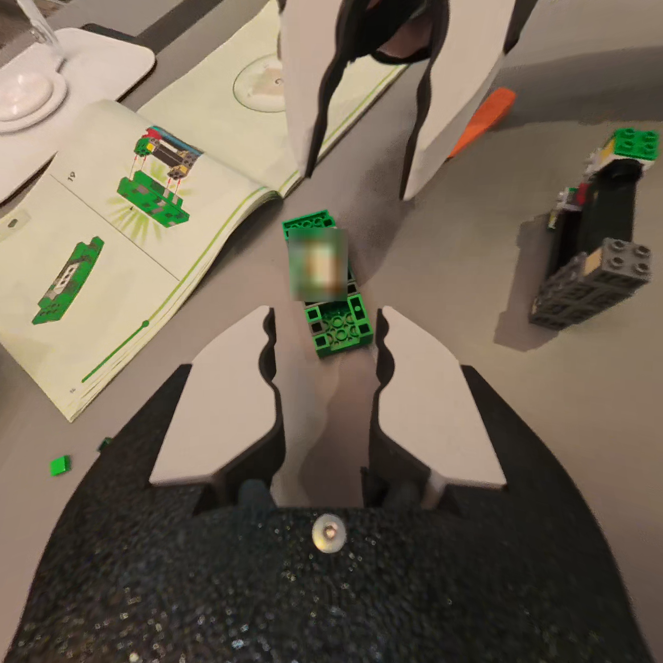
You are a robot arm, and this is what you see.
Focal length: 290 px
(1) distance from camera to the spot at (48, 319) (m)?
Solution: 0.189 m
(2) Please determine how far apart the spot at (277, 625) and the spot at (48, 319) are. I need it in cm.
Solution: 23.9 cm
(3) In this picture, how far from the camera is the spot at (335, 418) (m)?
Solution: 0.155 m
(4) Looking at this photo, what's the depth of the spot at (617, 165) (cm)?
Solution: 13.6 cm
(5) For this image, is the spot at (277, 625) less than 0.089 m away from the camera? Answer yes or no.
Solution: Yes
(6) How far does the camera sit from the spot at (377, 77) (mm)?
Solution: 245 mm
